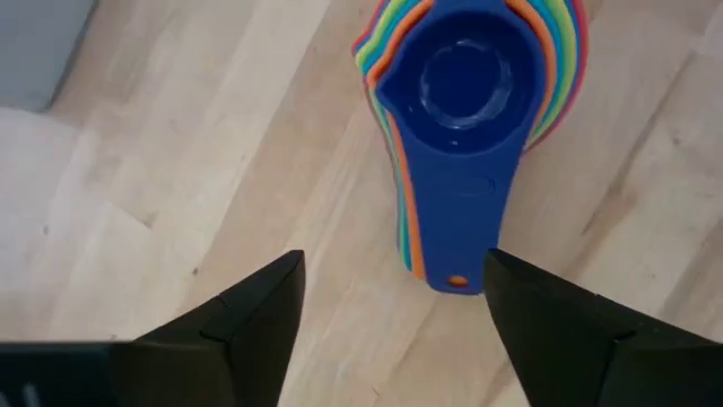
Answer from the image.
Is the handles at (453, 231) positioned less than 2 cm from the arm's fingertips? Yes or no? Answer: No
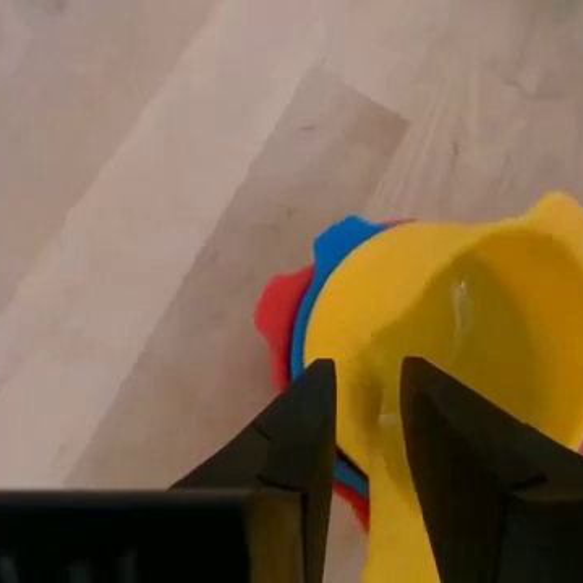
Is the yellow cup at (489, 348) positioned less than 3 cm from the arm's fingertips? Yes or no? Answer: No
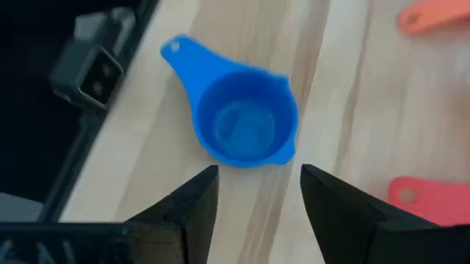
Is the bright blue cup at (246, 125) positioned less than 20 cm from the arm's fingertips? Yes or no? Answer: Yes
